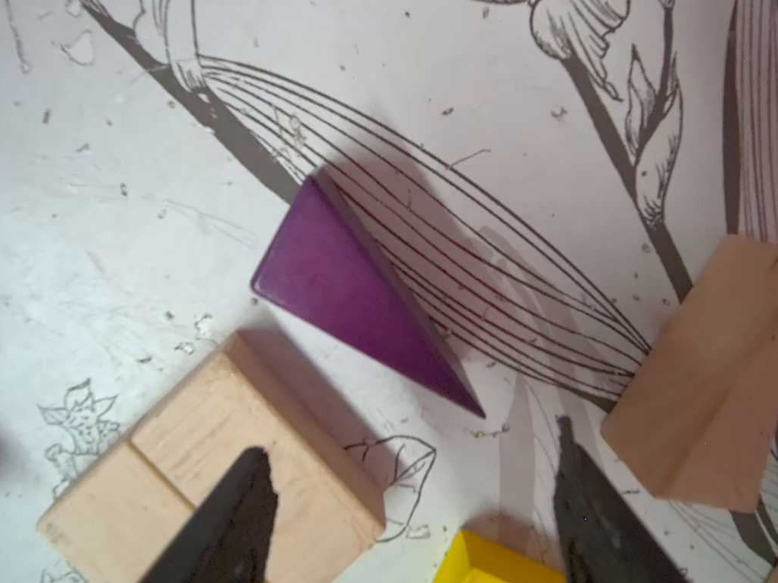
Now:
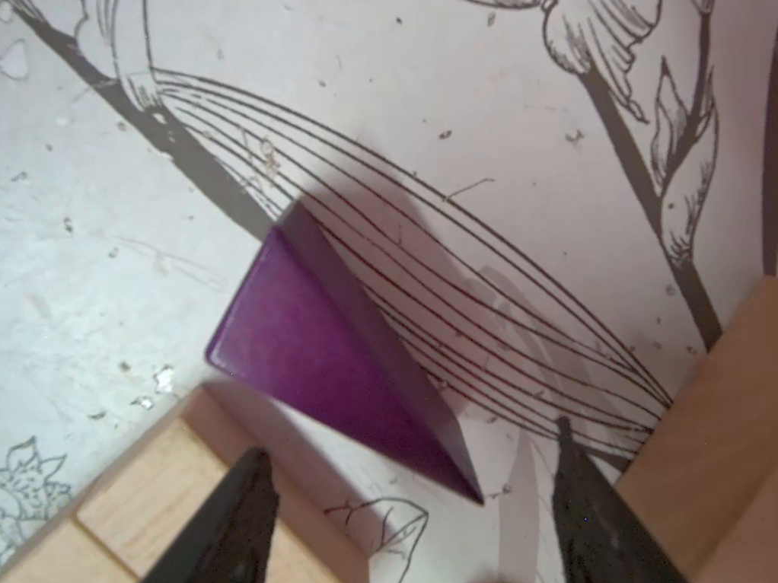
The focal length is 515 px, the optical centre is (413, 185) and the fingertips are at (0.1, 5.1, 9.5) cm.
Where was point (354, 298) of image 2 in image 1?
[373, 249]
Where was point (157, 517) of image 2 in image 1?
[202, 441]
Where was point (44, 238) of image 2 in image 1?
[103, 201]
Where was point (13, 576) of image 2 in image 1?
[74, 495]
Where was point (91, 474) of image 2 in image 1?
[138, 413]
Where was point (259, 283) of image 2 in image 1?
[295, 222]
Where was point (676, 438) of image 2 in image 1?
[652, 376]
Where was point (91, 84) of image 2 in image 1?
[146, 68]
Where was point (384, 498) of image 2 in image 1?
[397, 436]
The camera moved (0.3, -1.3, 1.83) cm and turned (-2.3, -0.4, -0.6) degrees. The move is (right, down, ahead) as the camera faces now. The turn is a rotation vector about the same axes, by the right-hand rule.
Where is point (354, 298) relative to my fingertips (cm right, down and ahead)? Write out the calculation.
Same point in image 1: (373, 249)
Lens distortion: small
Corrected for the turn = (373, 249) rotated by (2.3, 0.4, 0.6) degrees = (376, 228)
Shift in y = 228 - 298 = -70 px
Pixels from centre = 228 - 185 = 43 px
Depth = (focal length × move down - pixels from centre × move ahead) / shift = (515 × (-1.3) - 43 × 1.83) / (-70) = (-669.5 - 78.69) / (-70) = -748.19 / (-70) = 10.7 cm
Right of the camera ≈ -1.2 cm
Down from the camera ≈ 2.2 cm
From the fingertips = (right, down, depth) - fingertips = (-1.2, 2.2, 10.7) - (0.1, 5.1, 9.5) = (-1.3, -2.9, 1.2) cm
If I closed now, would that point be between the fingertips? no
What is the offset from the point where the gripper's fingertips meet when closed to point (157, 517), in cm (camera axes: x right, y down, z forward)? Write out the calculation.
Same point in image 1: (202, 441)
Lens distortion: small
Corrected for the turn = (202, 441) rotated by (2.3, 0.4, 0.6) degrees = (208, 413)
Shift in y = 413 - 517 = -104 px
Pixels from centre = 413 - 185 = 228 px
Depth = (focal length × move down - pixels from centre × move ahead) / shift = (515 × (-1.3) - 228 × 1.83) / (-104) = (-669.5 - 417.24) / (-104) = -1086.74 / (-104) = 10.4 cm
Right of the camera ≈ -5.2 cm
Down from the camera ≈ 6.2 cm
From the fingertips = (right, down, depth) - fingertips = (-5.2, 6.2, 10.4) - (0.1, 5.1, 9.5) = (-5.3, 1.1, 0.9) cm
If I closed now, would that point be between the fingertips? no
